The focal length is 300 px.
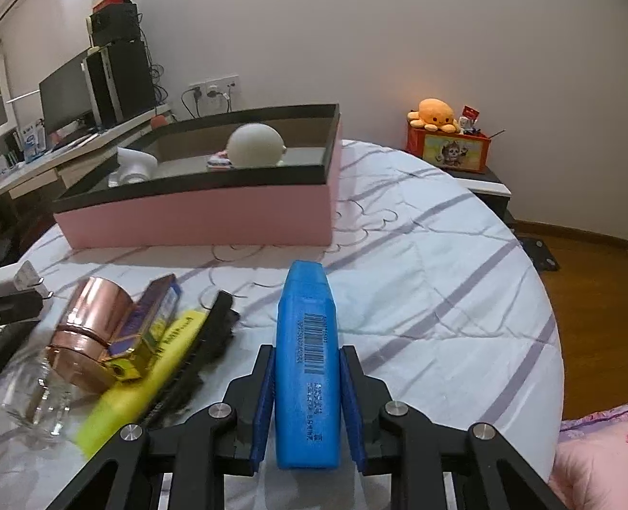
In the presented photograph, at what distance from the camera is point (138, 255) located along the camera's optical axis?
219 millimetres

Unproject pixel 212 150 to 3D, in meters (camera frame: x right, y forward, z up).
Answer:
(-0.146, 0.396, 0.155)

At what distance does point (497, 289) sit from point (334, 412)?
5.29 inches

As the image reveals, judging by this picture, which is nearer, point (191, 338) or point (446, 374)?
point (446, 374)

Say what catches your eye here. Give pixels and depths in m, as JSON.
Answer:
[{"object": "black hair clip", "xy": [195, 359], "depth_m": 0.124}, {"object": "yellow marker", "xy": [146, 382], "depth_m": 0.115}, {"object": "blue highlighter", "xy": [305, 351], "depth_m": 0.105}, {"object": "orange plush", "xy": [435, 113], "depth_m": 0.969}, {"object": "bed", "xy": [431, 258], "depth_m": 0.188}]

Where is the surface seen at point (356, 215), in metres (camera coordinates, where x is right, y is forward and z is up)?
(0.034, 0.235, 0.032)

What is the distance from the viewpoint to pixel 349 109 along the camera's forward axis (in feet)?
3.925

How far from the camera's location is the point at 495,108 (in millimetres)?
1066

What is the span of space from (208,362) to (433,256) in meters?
0.154

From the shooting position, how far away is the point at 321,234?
20.4cm

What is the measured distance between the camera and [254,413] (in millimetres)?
71

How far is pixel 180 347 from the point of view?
135 mm

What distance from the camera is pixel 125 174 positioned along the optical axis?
277 millimetres

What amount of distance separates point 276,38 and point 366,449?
1.376 metres

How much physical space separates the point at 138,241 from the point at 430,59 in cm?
130.7

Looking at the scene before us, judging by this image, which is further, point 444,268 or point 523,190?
point 523,190

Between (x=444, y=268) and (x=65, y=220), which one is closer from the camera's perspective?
(x=444, y=268)

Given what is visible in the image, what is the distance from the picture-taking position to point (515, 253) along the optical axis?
0.615 feet
